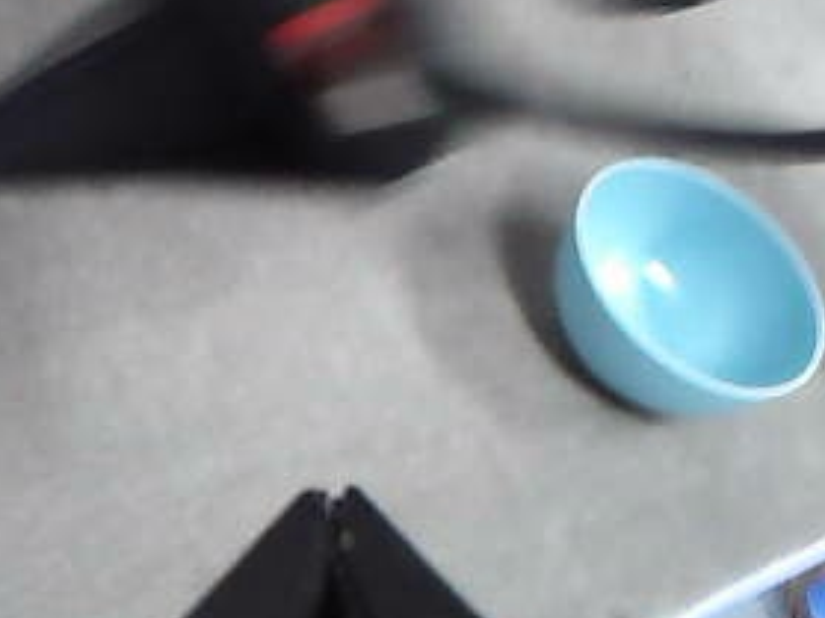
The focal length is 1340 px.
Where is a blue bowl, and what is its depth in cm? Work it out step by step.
Position in the image: (693, 311)
Opposite edges: (557, 286), (814, 286)
Apparent size = 814 - 557 = 257 px
Real size ≈ 11.6 cm
Depth = focal length · real size / apparent size = 1340 · 11.6 / 257 = 60.5 cm
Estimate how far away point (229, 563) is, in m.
0.465
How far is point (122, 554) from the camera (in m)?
0.450
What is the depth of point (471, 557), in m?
0.507
